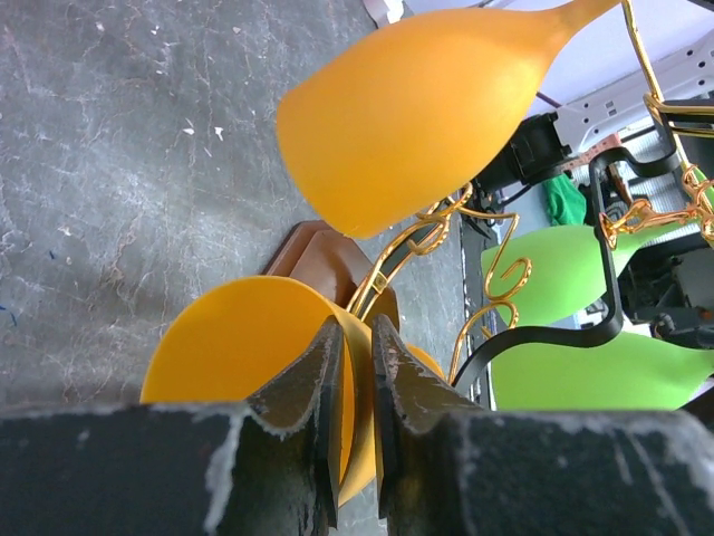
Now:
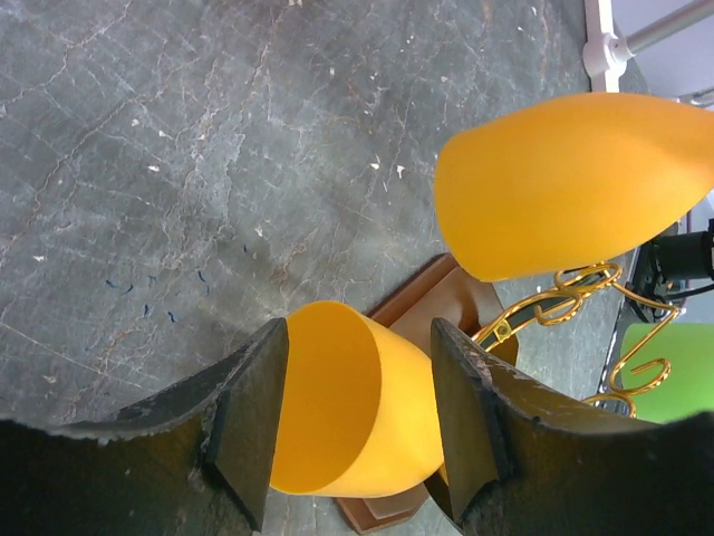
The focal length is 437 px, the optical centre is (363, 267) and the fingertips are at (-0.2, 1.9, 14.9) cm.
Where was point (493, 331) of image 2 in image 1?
[371, 285]
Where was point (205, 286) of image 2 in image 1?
[8, 314]
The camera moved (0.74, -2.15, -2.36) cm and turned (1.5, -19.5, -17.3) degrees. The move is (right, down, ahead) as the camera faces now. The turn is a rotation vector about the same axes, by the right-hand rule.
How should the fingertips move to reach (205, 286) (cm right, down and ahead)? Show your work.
In image 1: (8, 314)
Lens distortion: small
Without the rotation = (8, 314) rotated by (-1.5, 19.5, 17.3) degrees = (206, 247)
Disparity in y = 247 - 286 = -39 px
Pixels from centre = 247 - 267 = -20 px
Depth = (focal length * move down - pixels from centre * move ahead) / disparity = (437 * (-2.15) - (-20) * (-2.36)) / (-39) = (-939.55 - 47.2) / (-39) = -986.75 / (-39) = 25.3 cm
Right of the camera = (x - centre x) * depth / focal length = (205 - 363) * 25.3 / 437 = -9.1 cm
Down from the camera = (y - centre y) * depth / focal length = (286 - 267) * 25.3 / 437 = 1.1 cm
Offset = (right, down, depth) - fingertips = (-9.1, 1.1, 25.3) - (-0.2, 1.9, 14.9) = (-8.9, -0.8, 10.4) cm
Is that point where the fingertips would close? no
